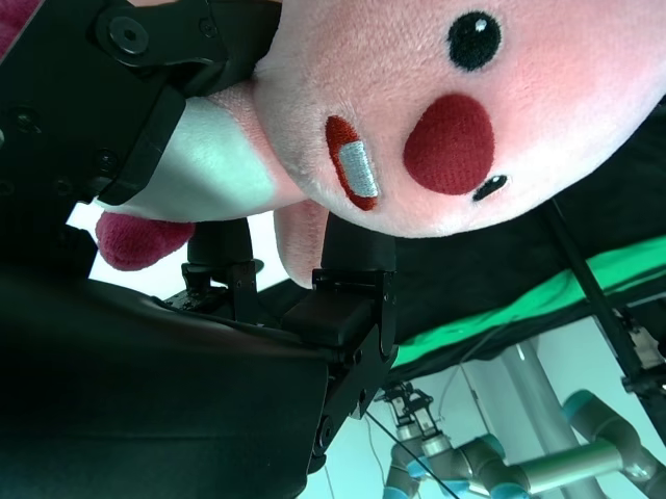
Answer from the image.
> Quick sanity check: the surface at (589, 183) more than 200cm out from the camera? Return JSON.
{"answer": false}
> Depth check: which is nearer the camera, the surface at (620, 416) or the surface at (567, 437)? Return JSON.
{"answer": "surface at (620, 416)"}
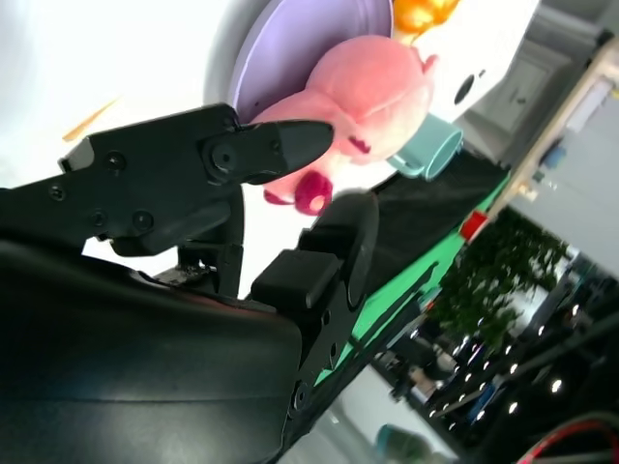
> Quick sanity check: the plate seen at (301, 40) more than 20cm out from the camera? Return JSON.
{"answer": true}
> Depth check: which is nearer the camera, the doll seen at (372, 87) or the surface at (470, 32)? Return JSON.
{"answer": "doll seen at (372, 87)"}
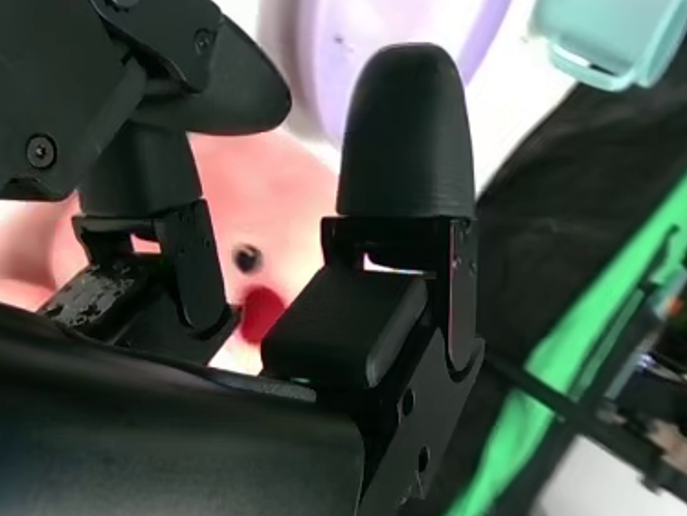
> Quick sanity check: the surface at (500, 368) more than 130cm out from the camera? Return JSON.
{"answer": false}
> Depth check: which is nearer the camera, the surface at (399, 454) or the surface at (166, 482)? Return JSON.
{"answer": "surface at (166, 482)"}
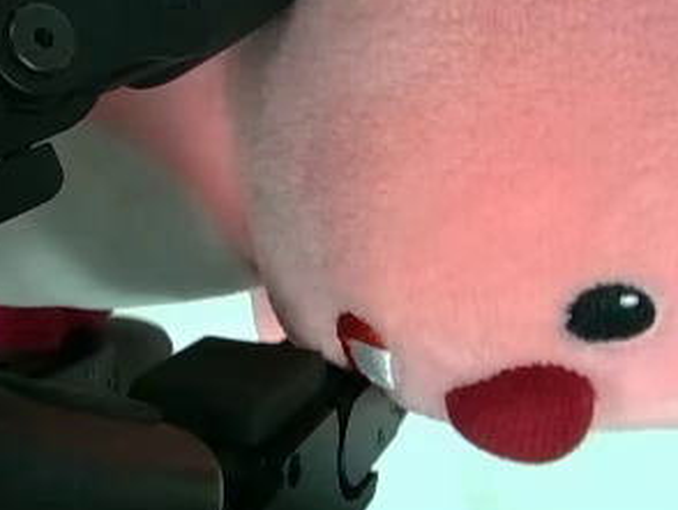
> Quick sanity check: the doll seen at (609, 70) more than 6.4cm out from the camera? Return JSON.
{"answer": true}
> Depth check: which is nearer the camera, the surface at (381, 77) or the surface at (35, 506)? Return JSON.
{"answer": "surface at (35, 506)"}
